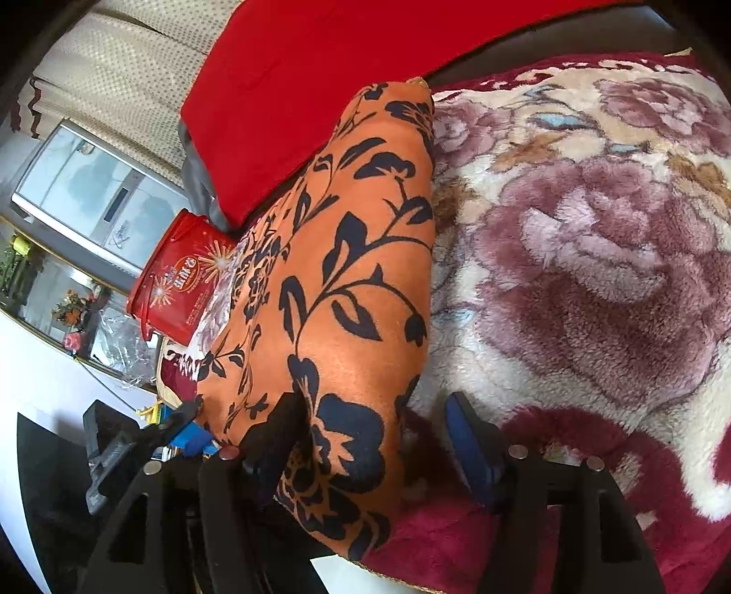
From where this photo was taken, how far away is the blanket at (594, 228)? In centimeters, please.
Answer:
Maybe 9.9 cm.
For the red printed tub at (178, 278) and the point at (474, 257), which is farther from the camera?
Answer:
That's the red printed tub at (178, 278).
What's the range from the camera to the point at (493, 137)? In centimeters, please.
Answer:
It's about 17.0 cm away.
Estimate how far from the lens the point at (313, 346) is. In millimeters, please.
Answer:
Roughly 107 mm.
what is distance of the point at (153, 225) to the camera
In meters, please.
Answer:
It's roughly 1.018 m from the lens.
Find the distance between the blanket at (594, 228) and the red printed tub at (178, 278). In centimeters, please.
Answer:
I'd say 76.6 cm.
